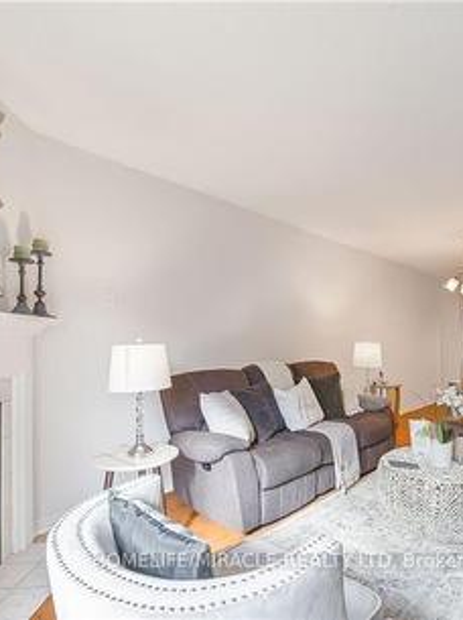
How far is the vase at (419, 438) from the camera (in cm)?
277.6
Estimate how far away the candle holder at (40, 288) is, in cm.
240.4
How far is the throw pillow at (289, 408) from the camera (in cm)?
349.4
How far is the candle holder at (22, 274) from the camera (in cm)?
230.3
